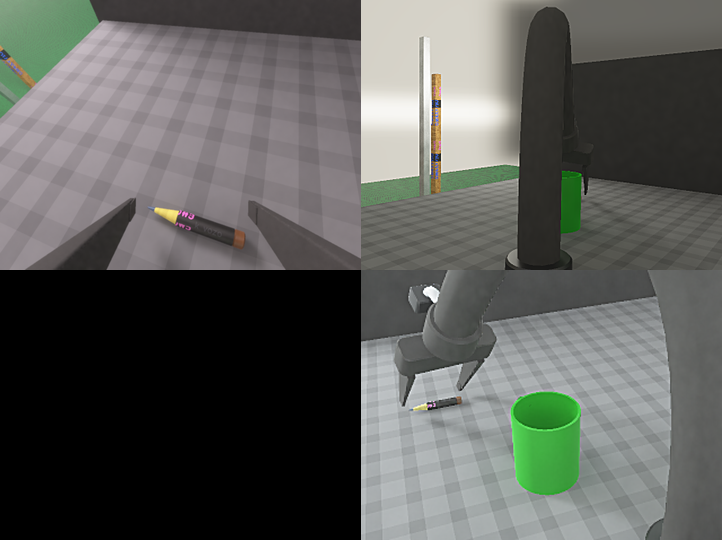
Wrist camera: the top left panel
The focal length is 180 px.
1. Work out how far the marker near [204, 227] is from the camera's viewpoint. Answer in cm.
about 15.0 cm
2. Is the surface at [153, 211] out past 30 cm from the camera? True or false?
false
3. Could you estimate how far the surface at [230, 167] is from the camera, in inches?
about 7.5 in
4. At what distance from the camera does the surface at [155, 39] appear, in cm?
about 33.5 cm
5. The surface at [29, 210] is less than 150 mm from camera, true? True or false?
false
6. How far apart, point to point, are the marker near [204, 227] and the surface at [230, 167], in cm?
about 6.6 cm
